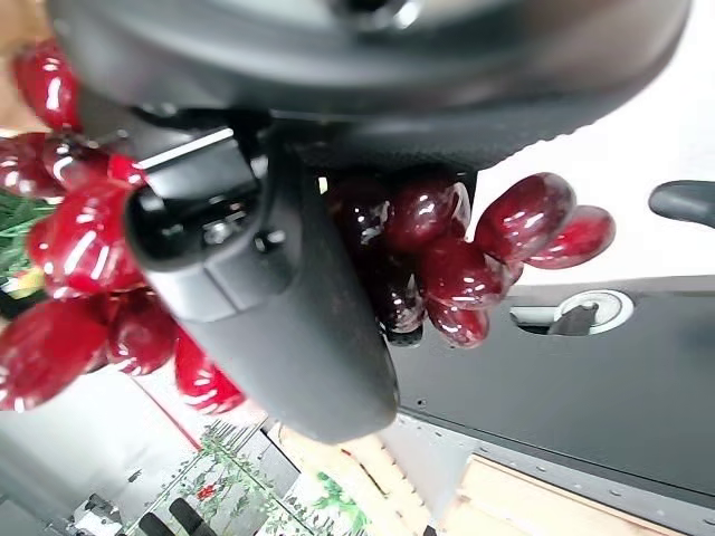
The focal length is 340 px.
| the spot at <508, 252> observed depth | 9.4 centimetres. |
| the spot at <149, 336> observed depth | 9.0 centimetres. |
| the spot at <572, 475> observed depth | 43.6 centimetres. |
| the spot at <591, 111> observed depth | 5.6 centimetres. |
| the spot at <616, 467> observed depth | 40.8 centimetres. |
